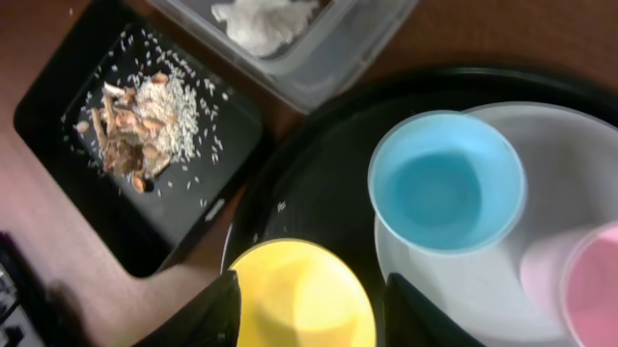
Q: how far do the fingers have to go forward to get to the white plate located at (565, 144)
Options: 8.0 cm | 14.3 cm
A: 14.3 cm
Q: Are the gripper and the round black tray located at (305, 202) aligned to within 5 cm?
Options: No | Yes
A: No
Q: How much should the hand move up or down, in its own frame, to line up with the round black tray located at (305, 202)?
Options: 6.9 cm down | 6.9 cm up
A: 6.9 cm down
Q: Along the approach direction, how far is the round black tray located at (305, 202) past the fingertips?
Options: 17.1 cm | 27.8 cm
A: 17.1 cm
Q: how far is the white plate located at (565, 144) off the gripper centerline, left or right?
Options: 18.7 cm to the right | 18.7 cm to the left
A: 18.7 cm to the right
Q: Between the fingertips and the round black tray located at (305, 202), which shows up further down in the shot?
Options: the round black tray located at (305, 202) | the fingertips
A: the fingertips
